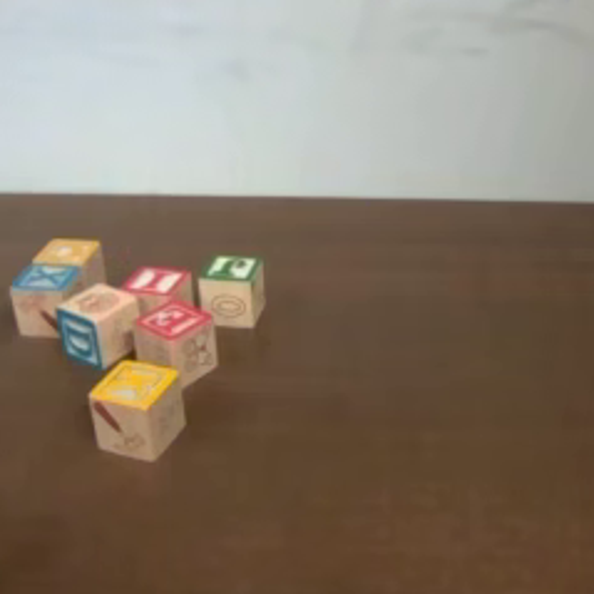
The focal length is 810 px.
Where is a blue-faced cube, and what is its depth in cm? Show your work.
Position in the image: (48, 284)
Edges: (45, 264), (45, 336)
Span in pixels = 336 - 264 = 72 px
Actual span ≈ 4.0 cm
Depth = focal length * actual span / span in pixels = 810 * 4.0 / 72 = 45.0 cm
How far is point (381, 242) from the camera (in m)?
0.559
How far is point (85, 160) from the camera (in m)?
0.612
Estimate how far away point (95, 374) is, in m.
0.419
